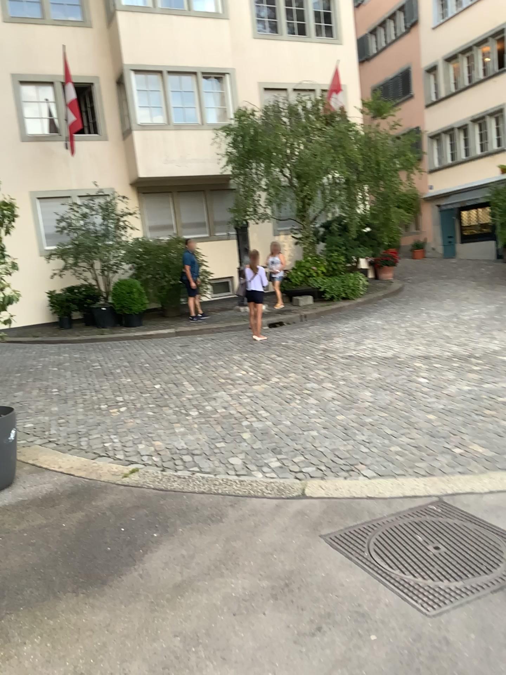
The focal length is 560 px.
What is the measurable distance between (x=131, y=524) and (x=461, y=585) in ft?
6.00

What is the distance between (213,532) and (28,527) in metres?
1.13

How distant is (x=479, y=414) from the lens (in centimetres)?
484

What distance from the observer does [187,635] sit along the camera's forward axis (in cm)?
222

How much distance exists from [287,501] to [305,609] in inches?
46.6

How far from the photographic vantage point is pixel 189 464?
14.0 ft

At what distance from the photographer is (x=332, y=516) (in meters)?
3.24

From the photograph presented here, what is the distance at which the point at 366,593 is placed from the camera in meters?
2.43

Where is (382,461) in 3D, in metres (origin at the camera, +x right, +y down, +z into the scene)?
(0.93, 0.92, 4.08)

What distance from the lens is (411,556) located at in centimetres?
272

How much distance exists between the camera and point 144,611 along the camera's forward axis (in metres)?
2.40

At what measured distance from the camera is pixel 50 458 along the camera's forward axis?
14.9 feet

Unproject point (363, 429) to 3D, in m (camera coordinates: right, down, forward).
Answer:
(0.93, 0.80, 4.76)

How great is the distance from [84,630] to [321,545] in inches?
47.4

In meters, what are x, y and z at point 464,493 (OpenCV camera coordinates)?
(1.29, 0.97, 3.46)

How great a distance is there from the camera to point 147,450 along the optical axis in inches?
181
